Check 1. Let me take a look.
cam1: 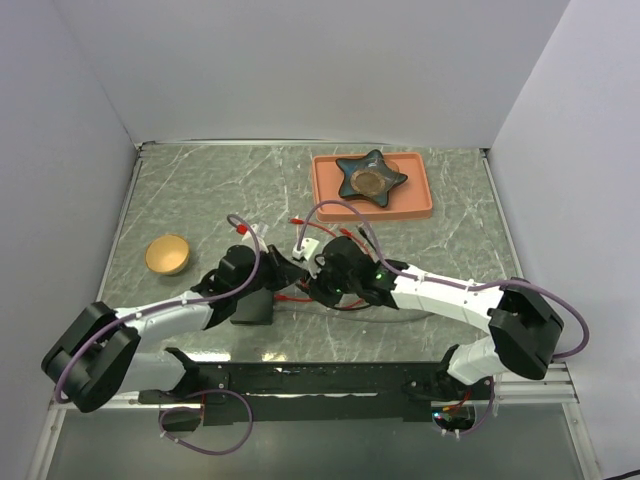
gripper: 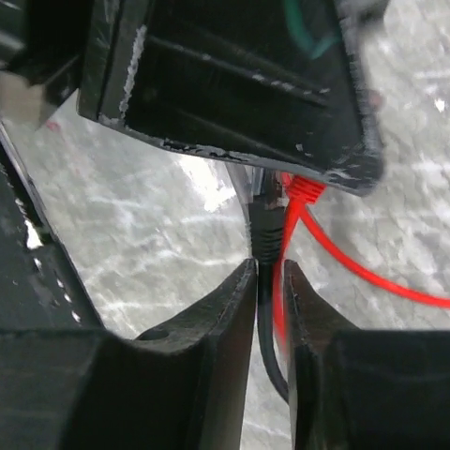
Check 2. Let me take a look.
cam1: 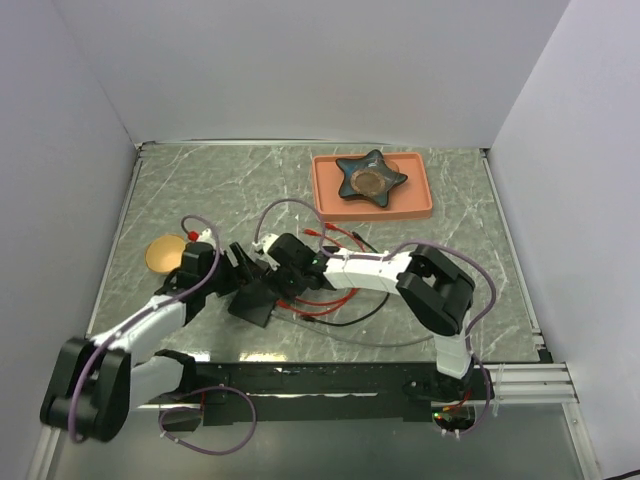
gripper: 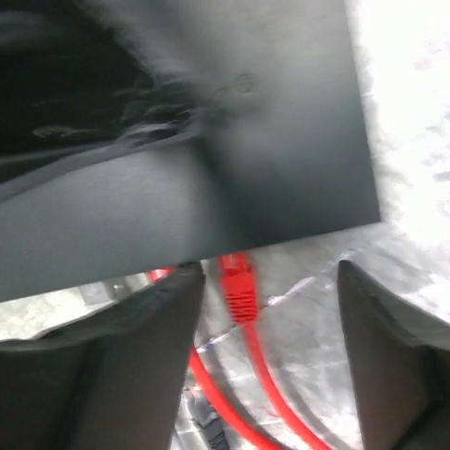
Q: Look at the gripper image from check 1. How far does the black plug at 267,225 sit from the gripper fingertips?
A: around 2.7 cm
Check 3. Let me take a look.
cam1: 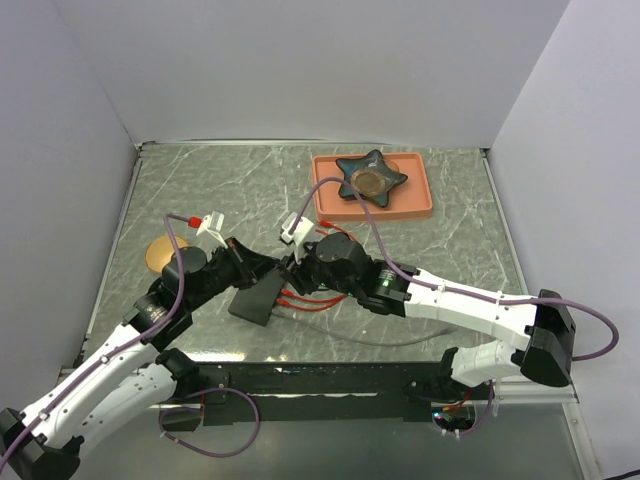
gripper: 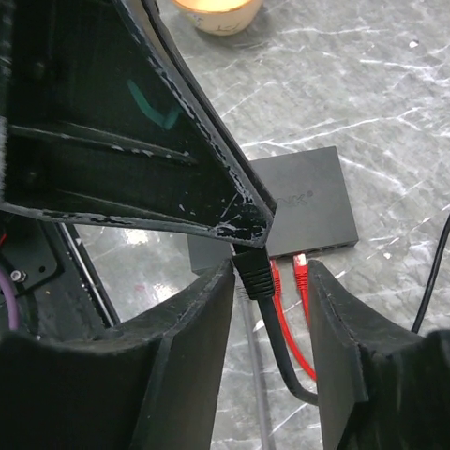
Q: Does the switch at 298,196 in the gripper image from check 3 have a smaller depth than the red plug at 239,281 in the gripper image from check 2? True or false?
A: false
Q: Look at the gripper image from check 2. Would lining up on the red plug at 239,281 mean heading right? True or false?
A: false
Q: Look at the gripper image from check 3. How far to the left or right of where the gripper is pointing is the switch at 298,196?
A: 2.0 cm to the right
